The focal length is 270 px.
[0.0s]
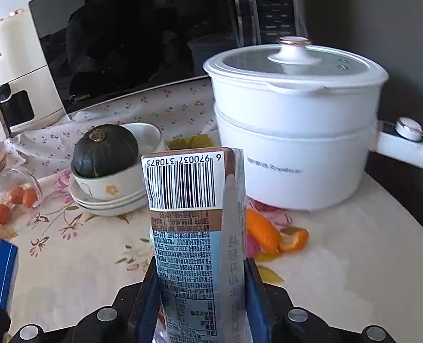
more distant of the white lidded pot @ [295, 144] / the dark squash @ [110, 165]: The dark squash.
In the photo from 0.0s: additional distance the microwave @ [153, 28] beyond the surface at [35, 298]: 12.6 centimetres.
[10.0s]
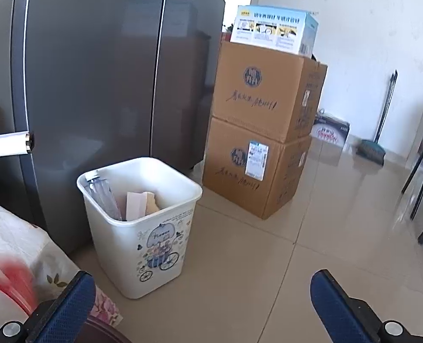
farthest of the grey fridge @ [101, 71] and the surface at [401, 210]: The surface at [401, 210].
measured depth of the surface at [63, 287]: 31.8 centimetres.
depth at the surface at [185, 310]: 57.9 centimetres.
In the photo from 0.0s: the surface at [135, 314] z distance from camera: 7.4 centimetres.
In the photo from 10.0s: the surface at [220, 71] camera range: 95.2 centimetres.
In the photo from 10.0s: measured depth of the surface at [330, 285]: 8.9 centimetres.
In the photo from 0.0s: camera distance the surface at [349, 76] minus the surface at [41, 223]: -16.3 centimetres.
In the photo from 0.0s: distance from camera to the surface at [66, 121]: 52.8 centimetres.
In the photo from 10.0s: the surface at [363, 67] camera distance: 200.5 centimetres.
